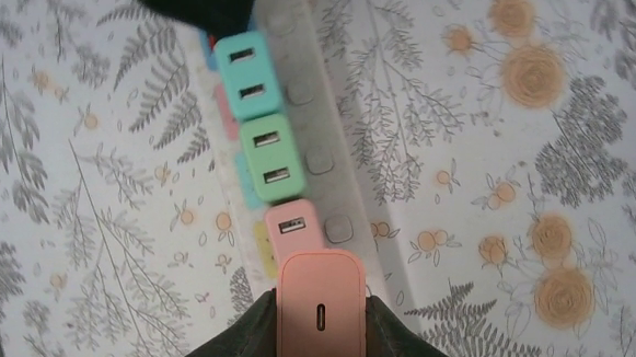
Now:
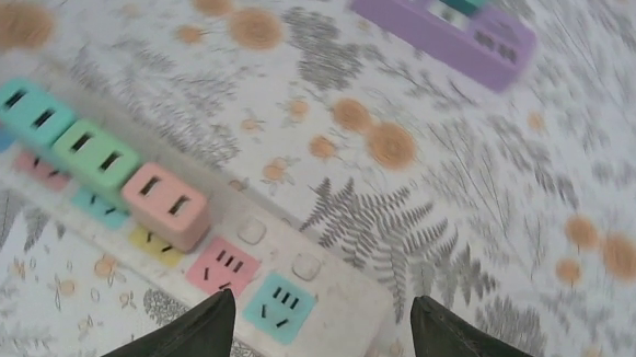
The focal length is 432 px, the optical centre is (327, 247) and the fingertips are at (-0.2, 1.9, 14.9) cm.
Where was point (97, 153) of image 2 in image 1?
[270, 160]
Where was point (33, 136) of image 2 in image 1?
[228, 103]
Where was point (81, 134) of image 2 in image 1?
[271, 130]
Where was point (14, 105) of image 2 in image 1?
[237, 60]
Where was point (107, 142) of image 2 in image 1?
[284, 153]
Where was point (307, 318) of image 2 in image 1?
out of view
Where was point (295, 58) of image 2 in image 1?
[546, 137]
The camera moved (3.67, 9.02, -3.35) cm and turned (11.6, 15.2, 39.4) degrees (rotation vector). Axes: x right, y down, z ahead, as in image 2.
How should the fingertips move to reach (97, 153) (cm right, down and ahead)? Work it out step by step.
Same point in image 1: (270, 160)
Lens distortion: small
Corrected for the turn = (270, 160) rotated by (-11.6, -15.2, -39.4) degrees = (139, 339)
Shift in y = 339 − 153 = 186 px
Pixels from centre = 339 − 247 = 92 px
Depth = (focal length × move down − pixels from centre × move ahead) ÷ shift = (432 × 9.02 − 92 × (-3.35)) ÷ 186 = (3896.64 − (-308.2)) ÷ 186 = 4204.84 ÷ 186 = 22.6 cm
Right of the camera = (x − centre x) × depth ÷ focal length = (97 − 327) × 22.6 ÷ 432 = -12.0 cm
Down from the camera = (y − centre y) × depth ÷ focal length = (153 − 247) × 22.6 ÷ 432 = -4.9 cm
From the fingertips = (right, down, depth) − fingertips = (-12.0, -4.9, 22.6) − (-0.2, 1.9, 14.9) = (-11.8, -6.8, 7.7) cm
Would closing now pinch that exact spot? no
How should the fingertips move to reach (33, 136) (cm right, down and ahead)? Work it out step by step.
Same point in image 1: (228, 103)
Lens distortion: small
Corrected for the turn = (228, 103) rotated by (-11.6, -15.2, -39.4) degrees = (61, 321)
Shift in y = 321 − 136 = 185 px
Pixels from centre = 321 − 247 = 74 px
Depth = (focal length × move down − pixels from centre × move ahead) ÷ shift = (432 × 9.02 − 74 × (-3.35)) ÷ 185 = (3896.64 − (-247.9)) ÷ 185 = 4144.54 ÷ 185 = 22.4 cm
Right of the camera ≈ -15.4 cm
Down from the camera ≈ -5.9 cm
From the fingertips = (right, down, depth) − fingertips = (-15.4, -5.9, 22.4) − (-0.2, 1.9, 14.9) = (-15.2, -7.8, 7.5) cm
Would closing now pinch that exact spot? no
